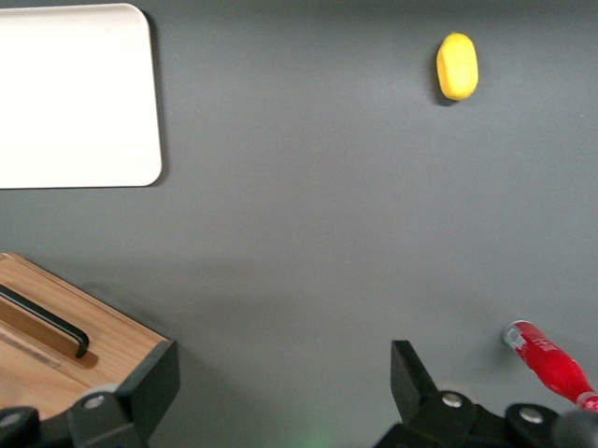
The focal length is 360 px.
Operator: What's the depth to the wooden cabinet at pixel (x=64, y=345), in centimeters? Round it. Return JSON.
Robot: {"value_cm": 49}
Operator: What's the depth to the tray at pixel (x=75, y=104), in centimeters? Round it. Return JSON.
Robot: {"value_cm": 56}
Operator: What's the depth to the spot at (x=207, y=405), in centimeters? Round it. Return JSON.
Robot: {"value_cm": 64}
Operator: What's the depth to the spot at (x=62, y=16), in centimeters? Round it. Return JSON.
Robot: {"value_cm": 53}
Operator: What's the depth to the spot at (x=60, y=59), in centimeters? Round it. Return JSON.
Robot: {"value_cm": 54}
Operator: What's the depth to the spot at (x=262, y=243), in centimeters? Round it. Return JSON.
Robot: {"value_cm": 58}
